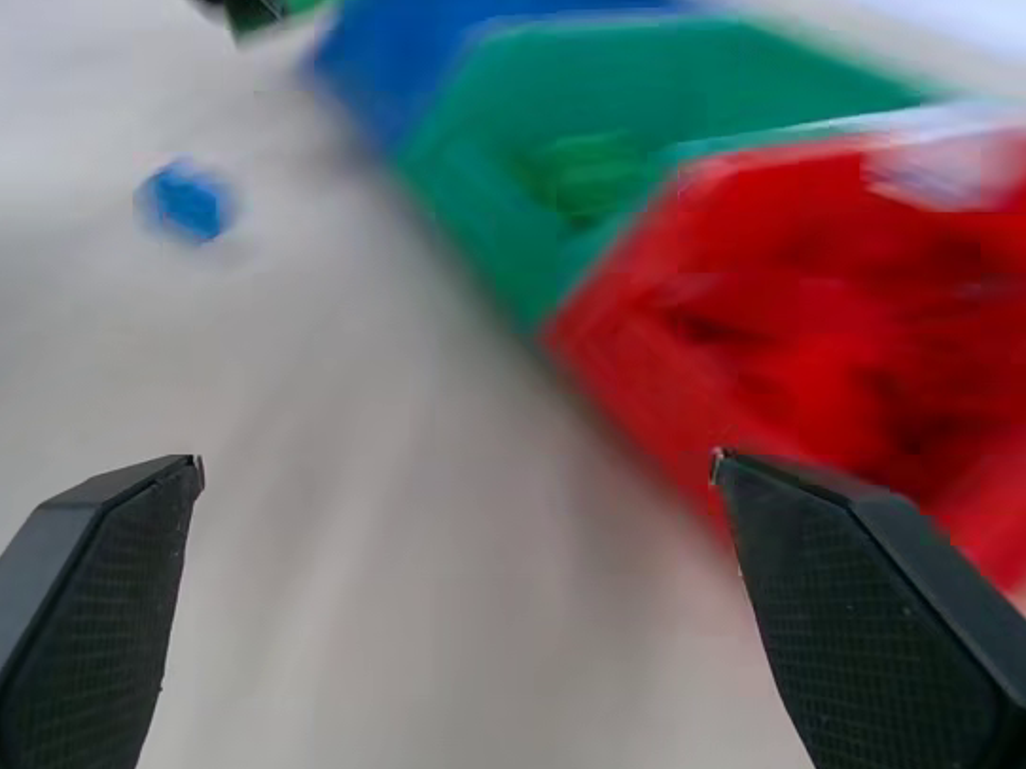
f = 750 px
(1) Width across the small blue studded brick, please. (Unit: cm)
Solution: 3.4
(2) depth of the small blue studded brick
(Unit: cm)
Solution: 29.3
